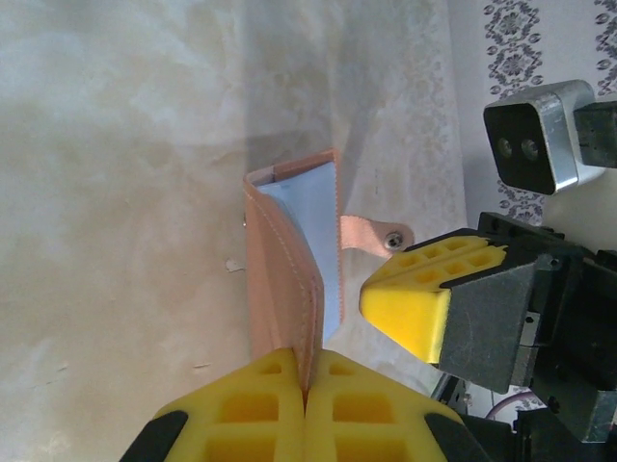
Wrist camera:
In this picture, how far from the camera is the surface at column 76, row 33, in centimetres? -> About 11.5 cm.
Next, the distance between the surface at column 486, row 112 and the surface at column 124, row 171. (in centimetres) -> It's about 15.9 cm.
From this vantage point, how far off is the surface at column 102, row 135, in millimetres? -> Looks like 120 mm.
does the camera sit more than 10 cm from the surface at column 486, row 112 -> Yes
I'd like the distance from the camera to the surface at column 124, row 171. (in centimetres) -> About 12.6 cm.
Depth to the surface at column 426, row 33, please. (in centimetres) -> Roughly 43.7 cm.
